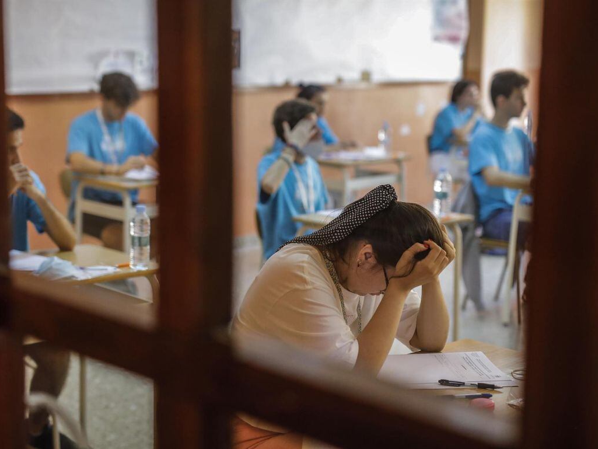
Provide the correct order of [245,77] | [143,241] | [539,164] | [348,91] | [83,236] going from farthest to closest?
[348,91] → [245,77] → [83,236] → [143,241] → [539,164]

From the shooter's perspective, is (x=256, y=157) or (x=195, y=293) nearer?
(x=195, y=293)

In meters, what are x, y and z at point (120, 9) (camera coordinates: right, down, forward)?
(-1.10, -1.33, 4.60)

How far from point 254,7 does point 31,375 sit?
11.9 feet

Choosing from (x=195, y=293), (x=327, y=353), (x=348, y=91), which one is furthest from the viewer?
(x=348, y=91)

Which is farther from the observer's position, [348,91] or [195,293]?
[348,91]

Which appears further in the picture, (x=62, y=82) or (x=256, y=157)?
(x=256, y=157)

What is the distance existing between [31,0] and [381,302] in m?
3.35

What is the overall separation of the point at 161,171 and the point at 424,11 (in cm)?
690

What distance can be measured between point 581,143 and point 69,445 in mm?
2078

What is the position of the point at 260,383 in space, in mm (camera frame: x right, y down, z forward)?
(-21, 88, 414)

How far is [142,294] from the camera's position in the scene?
3.40 metres

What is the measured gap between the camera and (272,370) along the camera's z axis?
1.35 ft

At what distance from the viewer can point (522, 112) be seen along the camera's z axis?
4.39 m

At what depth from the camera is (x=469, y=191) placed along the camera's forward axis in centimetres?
405

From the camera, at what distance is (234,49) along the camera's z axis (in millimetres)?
509

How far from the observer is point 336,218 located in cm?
181

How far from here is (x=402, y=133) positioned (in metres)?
6.94

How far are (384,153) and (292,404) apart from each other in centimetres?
531

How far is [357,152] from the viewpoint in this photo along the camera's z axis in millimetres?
5675

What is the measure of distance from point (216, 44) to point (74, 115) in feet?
14.2

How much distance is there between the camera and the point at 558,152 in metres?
0.33

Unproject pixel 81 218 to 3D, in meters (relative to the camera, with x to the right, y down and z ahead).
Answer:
(-1.16, -0.03, 3.95)
